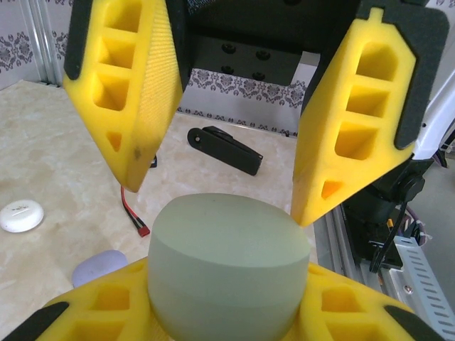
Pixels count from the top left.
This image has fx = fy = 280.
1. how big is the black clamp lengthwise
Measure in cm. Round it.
About 15 cm
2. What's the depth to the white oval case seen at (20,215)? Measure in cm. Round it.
About 35 cm
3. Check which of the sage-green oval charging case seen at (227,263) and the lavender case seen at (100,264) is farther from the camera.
The lavender case
